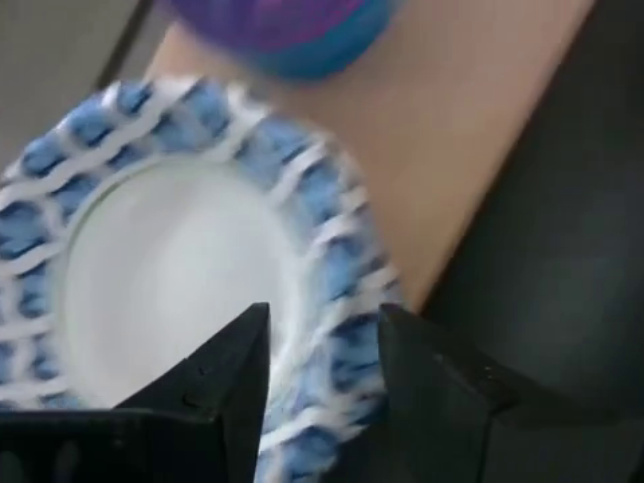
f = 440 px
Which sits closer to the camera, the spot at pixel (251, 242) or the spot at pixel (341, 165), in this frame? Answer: When the spot at pixel (251, 242) and the spot at pixel (341, 165) are compared by distance to the camera, the closer is the spot at pixel (341, 165).
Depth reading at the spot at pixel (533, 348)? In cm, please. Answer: From where the picture was taken, the spot at pixel (533, 348) is about 20.3 cm away.
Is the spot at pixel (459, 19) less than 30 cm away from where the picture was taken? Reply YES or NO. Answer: YES.
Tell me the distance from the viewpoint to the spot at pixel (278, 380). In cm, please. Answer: From the lens, the spot at pixel (278, 380) is about 19.2 cm away.
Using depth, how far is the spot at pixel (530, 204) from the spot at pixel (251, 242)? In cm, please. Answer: Measured point to point, the spot at pixel (530, 204) and the spot at pixel (251, 242) are 13.1 cm apart.
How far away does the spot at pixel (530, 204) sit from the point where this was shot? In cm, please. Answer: The camera is separated from the spot at pixel (530, 204) by 20.9 cm.
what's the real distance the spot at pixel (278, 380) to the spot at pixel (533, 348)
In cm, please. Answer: Measured point to point, the spot at pixel (278, 380) and the spot at pixel (533, 348) are 11.6 cm apart.
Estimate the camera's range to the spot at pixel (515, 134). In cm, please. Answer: Relative to the camera, the spot at pixel (515, 134) sits at a depth of 20.8 cm.
